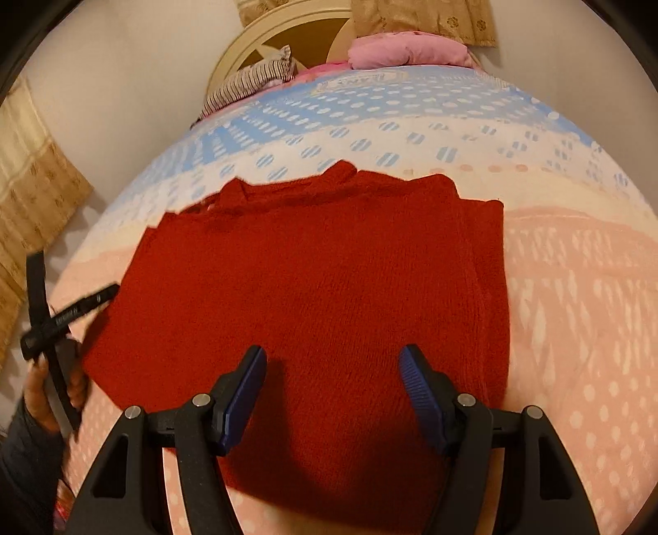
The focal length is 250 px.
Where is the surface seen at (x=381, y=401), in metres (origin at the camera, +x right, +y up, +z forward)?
(0.024, -0.056, 0.111)

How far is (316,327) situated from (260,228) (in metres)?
0.116

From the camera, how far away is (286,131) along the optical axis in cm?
40.7

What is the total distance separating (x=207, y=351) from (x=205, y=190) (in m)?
0.297

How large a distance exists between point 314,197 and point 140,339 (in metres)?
0.202

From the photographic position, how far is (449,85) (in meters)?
0.432

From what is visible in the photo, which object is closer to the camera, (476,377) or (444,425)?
(444,425)

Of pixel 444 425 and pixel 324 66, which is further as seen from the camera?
pixel 324 66

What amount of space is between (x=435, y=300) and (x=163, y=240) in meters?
0.300

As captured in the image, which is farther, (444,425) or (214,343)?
(214,343)

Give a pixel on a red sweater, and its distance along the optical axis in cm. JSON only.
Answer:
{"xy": [312, 288], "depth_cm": 15.9}

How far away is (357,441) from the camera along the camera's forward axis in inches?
4.04

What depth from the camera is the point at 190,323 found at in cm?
17.1

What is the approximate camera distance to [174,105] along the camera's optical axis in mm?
1374

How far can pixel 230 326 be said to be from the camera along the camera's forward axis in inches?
6.29

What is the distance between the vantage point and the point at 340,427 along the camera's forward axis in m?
0.109

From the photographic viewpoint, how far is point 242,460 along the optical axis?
0.109 meters

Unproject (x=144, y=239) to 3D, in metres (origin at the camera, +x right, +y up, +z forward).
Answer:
(-0.258, 0.063, 0.278)
